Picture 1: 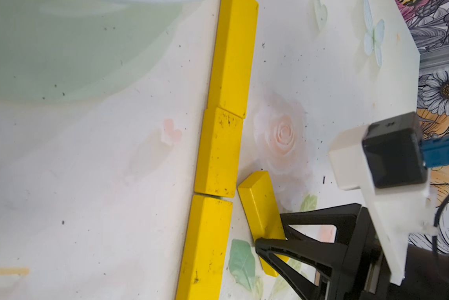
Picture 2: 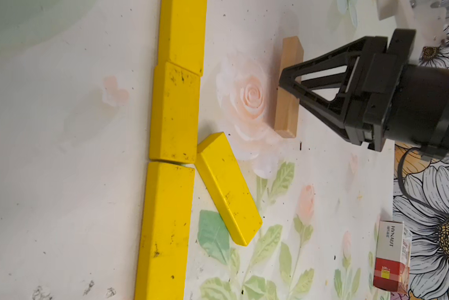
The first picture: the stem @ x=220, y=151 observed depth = 19 cm
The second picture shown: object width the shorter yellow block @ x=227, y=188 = 3 cm
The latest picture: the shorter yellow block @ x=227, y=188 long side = 9 cm
